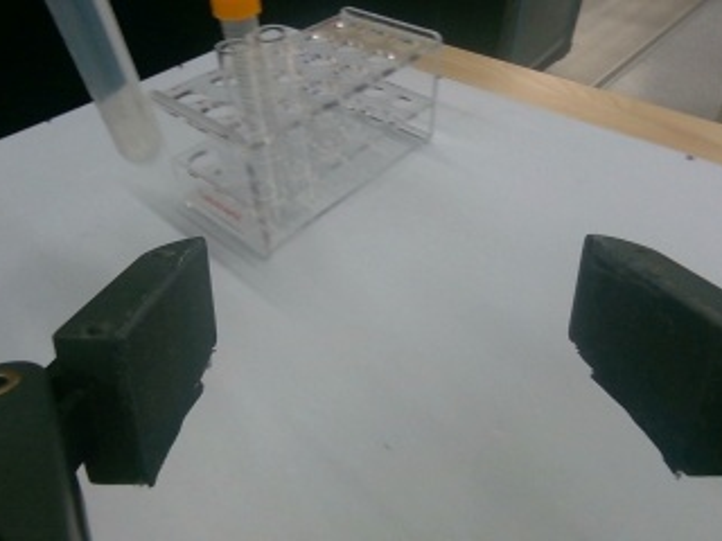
The estimated depth of point [41, 52] from the camera is 0.481 meters.
The estimated depth of point [544, 140] from the camera is 0.343 meters.
From the camera's viewpoint, the closer of point [39, 420] and point [219, 373] is point [39, 420].
The photo places point [635, 429] at a depth of 0.197 meters.
The distance from the camera to point [547, 271] is 0.258 meters.
The z-distance from the camera to point [190, 131] is 0.282 meters.
